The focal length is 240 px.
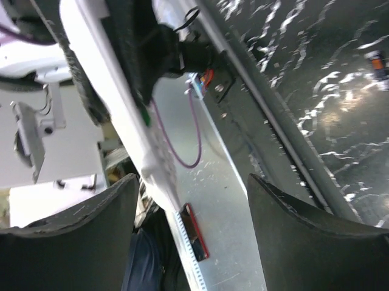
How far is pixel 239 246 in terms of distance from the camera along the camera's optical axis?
0.50 m

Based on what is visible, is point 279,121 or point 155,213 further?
point 155,213

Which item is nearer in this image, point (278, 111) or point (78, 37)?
point (78, 37)

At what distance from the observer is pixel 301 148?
34.4 cm

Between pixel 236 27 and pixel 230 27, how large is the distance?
1.9cm

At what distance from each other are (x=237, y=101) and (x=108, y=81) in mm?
353

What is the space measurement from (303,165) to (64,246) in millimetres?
343

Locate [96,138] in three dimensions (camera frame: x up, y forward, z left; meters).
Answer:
(0.096, 2.374, 1.006)

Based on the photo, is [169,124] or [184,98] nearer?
[184,98]

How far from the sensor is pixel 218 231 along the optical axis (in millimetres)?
562

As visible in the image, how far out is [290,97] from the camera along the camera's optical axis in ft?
1.14

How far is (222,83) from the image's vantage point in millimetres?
468

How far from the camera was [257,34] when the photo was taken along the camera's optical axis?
1.266 ft

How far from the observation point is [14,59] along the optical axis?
0.32 meters

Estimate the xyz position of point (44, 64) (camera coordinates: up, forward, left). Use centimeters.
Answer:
(11.9, 33.6, 21.7)

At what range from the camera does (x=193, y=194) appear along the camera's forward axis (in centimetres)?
64.4

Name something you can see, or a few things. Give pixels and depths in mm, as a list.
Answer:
- blurred white remote [116,91]: 119 mm

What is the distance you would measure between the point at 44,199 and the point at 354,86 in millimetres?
3405
